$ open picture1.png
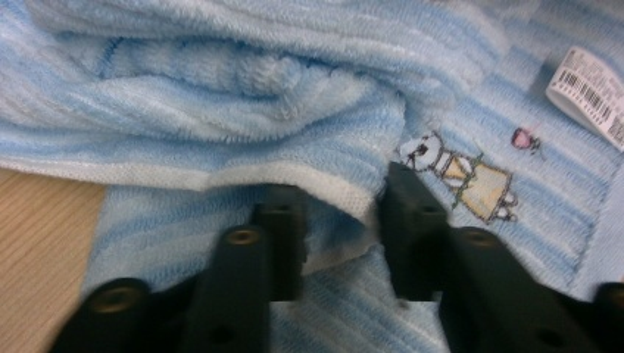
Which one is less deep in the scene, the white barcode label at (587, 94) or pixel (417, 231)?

Pixel (417, 231)

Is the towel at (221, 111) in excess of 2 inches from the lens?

Yes

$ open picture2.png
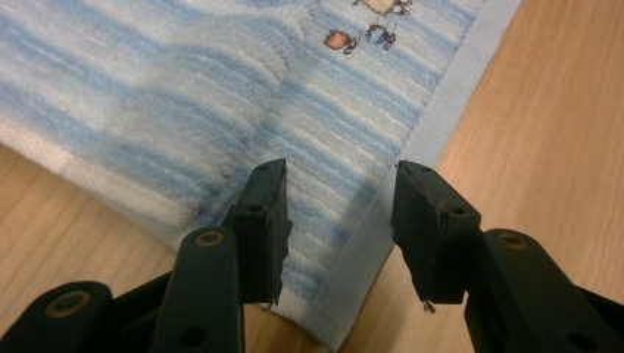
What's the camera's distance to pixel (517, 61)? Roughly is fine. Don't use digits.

Five inches

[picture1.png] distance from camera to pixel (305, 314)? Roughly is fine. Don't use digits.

Four inches

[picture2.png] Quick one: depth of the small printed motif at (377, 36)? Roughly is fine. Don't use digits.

Five inches

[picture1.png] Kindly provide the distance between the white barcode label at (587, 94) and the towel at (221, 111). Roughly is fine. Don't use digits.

Six inches

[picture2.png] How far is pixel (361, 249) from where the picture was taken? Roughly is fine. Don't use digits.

Four inches

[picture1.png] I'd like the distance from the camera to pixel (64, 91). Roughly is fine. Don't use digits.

Four inches

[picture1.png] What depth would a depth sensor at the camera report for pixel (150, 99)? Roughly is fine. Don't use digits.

Four inches

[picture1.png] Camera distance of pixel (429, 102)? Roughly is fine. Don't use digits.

Four inches

